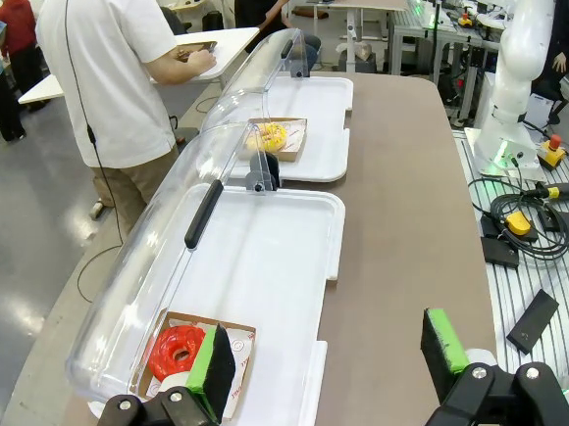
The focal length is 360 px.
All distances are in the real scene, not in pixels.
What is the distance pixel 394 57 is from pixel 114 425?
8.063 feet

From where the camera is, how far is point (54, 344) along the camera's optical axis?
1380mm

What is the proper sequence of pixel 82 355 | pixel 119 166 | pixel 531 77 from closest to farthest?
pixel 82 355 < pixel 531 77 < pixel 119 166

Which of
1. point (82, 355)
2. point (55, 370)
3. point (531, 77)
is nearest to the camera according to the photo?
point (82, 355)

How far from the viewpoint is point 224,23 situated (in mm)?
3605

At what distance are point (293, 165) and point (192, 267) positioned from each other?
11.75 inches

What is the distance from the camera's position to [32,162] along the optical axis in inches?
101.71

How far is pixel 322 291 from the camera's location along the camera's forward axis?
1.634 feet

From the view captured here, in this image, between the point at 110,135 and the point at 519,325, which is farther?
the point at 110,135

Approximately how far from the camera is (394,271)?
0.530 metres

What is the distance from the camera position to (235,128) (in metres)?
0.511

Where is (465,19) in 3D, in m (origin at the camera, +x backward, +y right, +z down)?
(-1.981, 1.245, -1.357)

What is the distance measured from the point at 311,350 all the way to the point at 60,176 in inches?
105.55

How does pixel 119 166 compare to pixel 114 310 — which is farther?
pixel 119 166

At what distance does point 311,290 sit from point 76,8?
31.90 inches

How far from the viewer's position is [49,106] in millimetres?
3423

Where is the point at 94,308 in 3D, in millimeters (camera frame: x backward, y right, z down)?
(-352, -215, 107)

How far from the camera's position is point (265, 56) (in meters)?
0.744

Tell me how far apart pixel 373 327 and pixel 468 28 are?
2.332 meters

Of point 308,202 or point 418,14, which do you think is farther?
point 418,14

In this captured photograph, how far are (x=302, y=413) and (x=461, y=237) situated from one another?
398mm

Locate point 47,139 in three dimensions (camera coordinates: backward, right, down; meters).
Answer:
(-2.834, -2.275, -0.714)

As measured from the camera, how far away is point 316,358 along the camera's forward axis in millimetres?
418
